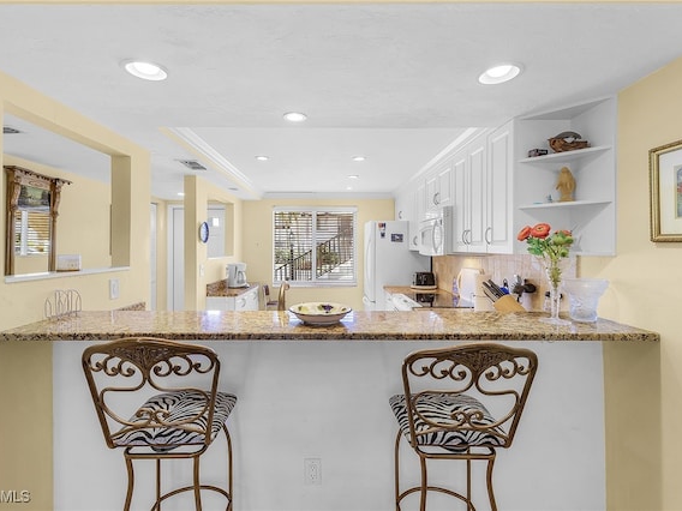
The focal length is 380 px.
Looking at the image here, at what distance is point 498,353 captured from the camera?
4.04ft

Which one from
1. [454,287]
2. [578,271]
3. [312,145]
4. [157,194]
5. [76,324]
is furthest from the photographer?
[157,194]

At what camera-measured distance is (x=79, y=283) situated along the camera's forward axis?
79.8 inches

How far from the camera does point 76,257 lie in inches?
79.8

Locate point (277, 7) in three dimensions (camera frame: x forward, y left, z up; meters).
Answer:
(1.14, 0.19, 0.75)

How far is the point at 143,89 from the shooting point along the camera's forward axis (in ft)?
5.53

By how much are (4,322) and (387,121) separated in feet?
6.74

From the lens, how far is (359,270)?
601cm

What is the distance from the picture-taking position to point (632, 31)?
128 centimetres

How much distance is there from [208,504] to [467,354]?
144 cm

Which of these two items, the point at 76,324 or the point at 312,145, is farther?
the point at 312,145

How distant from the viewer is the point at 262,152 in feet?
11.2

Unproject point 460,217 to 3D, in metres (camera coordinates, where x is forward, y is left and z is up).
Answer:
(3.09, -0.97, 0.31)

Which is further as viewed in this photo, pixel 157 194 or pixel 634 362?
pixel 157 194

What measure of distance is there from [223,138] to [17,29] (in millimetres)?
1757

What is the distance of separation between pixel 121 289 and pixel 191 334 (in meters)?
1.21

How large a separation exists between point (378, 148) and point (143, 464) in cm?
273

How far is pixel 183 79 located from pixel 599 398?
2.37 metres

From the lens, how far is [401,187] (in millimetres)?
5215

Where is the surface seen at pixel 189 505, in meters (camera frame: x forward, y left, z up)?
(1.77, 0.72, -1.18)

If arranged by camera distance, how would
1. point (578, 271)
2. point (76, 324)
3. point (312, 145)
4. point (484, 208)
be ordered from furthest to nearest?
point (312, 145), point (484, 208), point (578, 271), point (76, 324)

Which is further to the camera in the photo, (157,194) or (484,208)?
(157,194)

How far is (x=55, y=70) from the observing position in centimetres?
149
